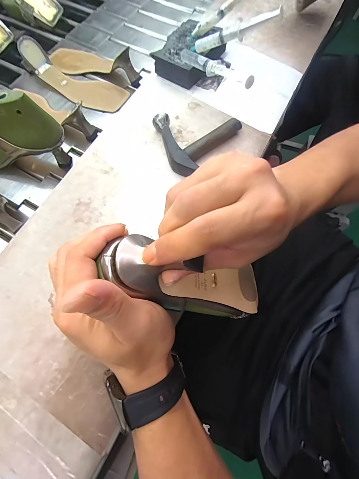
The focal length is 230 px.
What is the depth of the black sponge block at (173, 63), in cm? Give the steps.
Opposite edges: (197, 21), (155, 71)
Real size ≈ 12.1 cm
Size in the image = sqrt((197 - 155)^2 + (71 - 21)^2) = 65 px
Depth = focal length * real size / size in the image = 230 * 12.1 / 65 = 42.8 cm
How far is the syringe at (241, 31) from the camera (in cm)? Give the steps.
Opposite edges: (190, 49), (282, 12)
Real size ≈ 15.2 cm
Size in the image = sqrt((282 - 190)^2 + (49 - 12)^2) = 99 px
Depth = focal length * real size / size in the image = 230 * 15.2 / 99 = 35.3 cm
